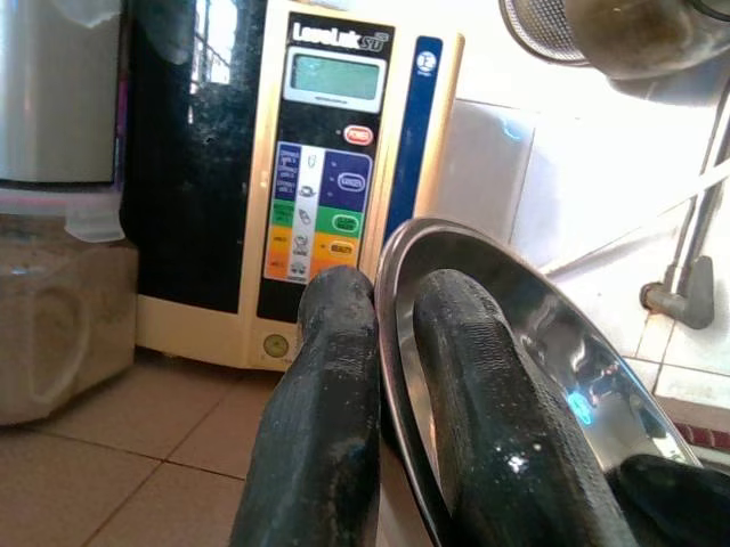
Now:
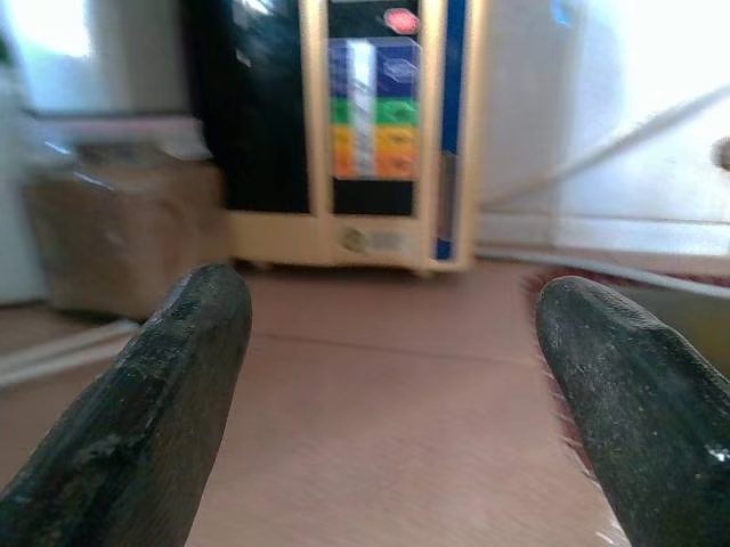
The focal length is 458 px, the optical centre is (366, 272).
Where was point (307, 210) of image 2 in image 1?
[232, 306]
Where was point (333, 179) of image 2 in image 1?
[264, 279]
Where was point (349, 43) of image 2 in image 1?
[301, 145]
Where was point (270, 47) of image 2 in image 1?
[216, 134]
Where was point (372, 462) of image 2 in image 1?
out of view
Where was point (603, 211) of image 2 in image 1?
hidden
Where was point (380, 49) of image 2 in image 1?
[331, 156]
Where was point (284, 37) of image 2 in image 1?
[232, 126]
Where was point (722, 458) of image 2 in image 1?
on the gripper
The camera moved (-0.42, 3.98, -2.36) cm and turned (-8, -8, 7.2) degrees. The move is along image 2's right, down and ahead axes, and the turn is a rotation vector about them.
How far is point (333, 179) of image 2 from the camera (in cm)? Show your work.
Match in image 1: (264, 279)
Lens distortion: small
Without the rotation = (264, 279) rotated by (8, 8, -7.2) degrees = (327, 224)
Parallax in y = 224 - 179 = 45 px
Pixels from centre = 224 - 272 = -48 px
Depth = (focal length × move down - pixels from centre × move ahead) / parallax = (458 × 3.98 - (-48) × (-2.36)) / 45 = (1822.84 - 113.28) / 45 = 1709.56 / 45 = 38.0 cm
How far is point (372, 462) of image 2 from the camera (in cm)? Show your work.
Match in image 1: out of view, so can't triangulate
Depth ≈ 21.5 cm
